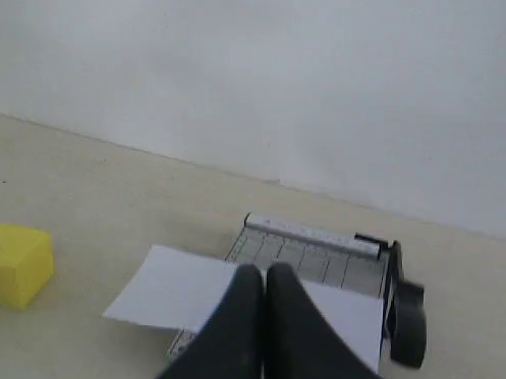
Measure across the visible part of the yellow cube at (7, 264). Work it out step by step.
Real size ~ 8.2 cm
Endpoints: (0, 303), (15, 225)
Apparent size = sqrt((15 - 0)**2 + (303 - 225)**2) = 79 px
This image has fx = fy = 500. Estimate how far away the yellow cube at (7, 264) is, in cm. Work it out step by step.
Distance = focal length * real size / apparent size = 500 * 8.2 / 79 = 51.9 cm
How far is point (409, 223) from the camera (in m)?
0.713
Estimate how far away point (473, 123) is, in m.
0.612
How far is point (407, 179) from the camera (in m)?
0.689
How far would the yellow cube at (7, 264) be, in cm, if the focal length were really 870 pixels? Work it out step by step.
Distance = focal length * real size / apparent size = 870 * 8.2 / 79 = 90.3 cm
